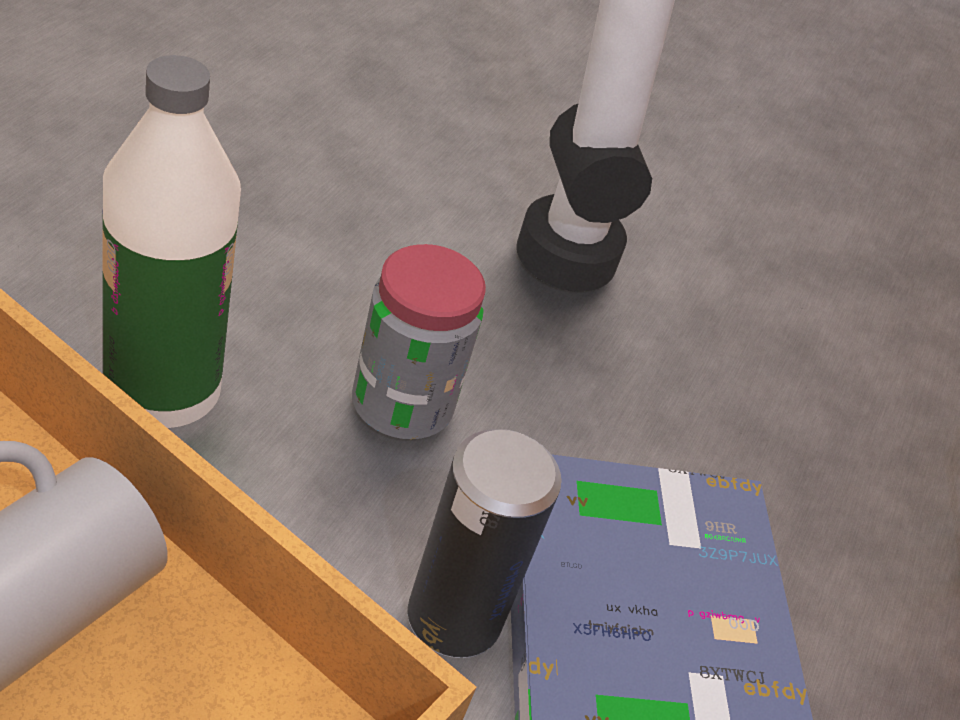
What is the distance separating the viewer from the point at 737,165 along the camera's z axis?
3.471 feet

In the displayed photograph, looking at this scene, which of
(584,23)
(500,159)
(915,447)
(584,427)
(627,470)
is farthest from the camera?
(584,23)

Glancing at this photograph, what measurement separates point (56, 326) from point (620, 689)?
0.404 meters

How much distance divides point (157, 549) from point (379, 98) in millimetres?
504

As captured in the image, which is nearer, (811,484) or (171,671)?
(171,671)

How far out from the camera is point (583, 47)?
3.732 ft

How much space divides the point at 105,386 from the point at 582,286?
0.366m

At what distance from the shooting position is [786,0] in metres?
1.289

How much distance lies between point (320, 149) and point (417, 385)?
0.970 ft

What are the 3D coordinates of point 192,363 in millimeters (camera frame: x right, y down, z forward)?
(-162, 2, 705)

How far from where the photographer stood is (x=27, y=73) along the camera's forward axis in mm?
939

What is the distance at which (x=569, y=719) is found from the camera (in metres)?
0.626

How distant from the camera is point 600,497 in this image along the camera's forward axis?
73.1 cm

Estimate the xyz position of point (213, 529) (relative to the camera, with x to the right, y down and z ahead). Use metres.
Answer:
(-0.137, 0.087, 0.643)

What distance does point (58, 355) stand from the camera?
65.9 cm

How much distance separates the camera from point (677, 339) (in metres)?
0.888

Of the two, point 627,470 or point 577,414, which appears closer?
point 627,470

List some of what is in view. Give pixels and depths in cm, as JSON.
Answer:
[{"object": "can", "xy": [482, 541], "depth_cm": 59.4}]
